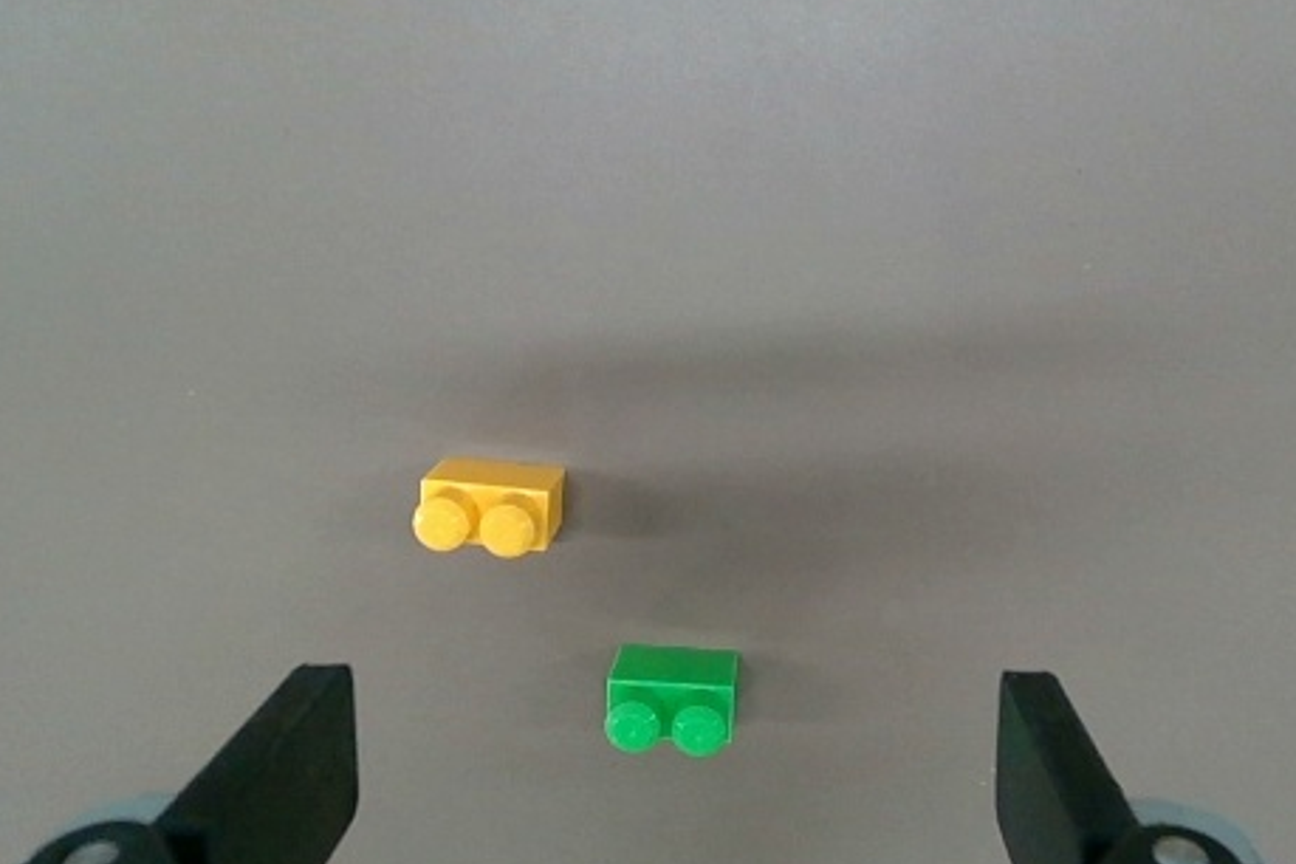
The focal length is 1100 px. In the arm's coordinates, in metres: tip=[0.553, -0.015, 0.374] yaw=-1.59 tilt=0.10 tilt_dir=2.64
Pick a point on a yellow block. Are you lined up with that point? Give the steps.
Yellow block: at (495, 504)
Going straight down, the gripper lands at: (764, 276)
Error right in the picture ≈ -0.127 m
Error up in the picture ≈ -0.099 m
Picture right, in the arm's axes = (cos(yaw), sin(yaw)) = (cos(-1.59), sin(-1.59)) = (-0.019, -1.000)
Picture up, in the arm's axes = (-sin(yaw), cos(yaw)) = (1.000, -0.019)
Move = error right × picture right + error up × picture up = -0.127 × (-0.019, -1.000) + (-0.099) × (1.000, -0.019) = (-0.097, 0.129) m
Target = tip + move = (0.553, -0.015) + (-0.097, 0.129) = (0.456, 0.114) m
Length of the move = √((-0.097)² + 0.129²) = 0.161 m
Lined up (within 0.02 m)? 0.161 ≥ 0.02, so no
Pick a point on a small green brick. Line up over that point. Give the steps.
Small green brick: at (664, 693)
Going straight down, the gripper lands at: (764, 276)
Error right in the picture ≈ -0.050 m
Error up in the picture ≈ -0.198 m
Picture right, in the arm's axes = (cos(yaw), sin(yaw)) = (cos(-1.59), sin(-1.59)) = (-0.019, -1.000)
Picture up, in the arm's axes = (-sin(yaw), cos(yaw)) = (1.000, -0.019)
Move = error right × picture right + error up × picture up = -0.050 × (-0.019, -1.000) + (-0.198) × (1.000, -0.019) = (-0.197, 0.054) m
Target = tip + move = (0.553, -0.015) + (-0.197, 0.054) = (0.356, 0.039) m
Length of the move = √((-0.197)² + 0.054²) = 0.204 m
Lined up before moving (within 0.02 m)? 0.204 ≥ 0.02, so no
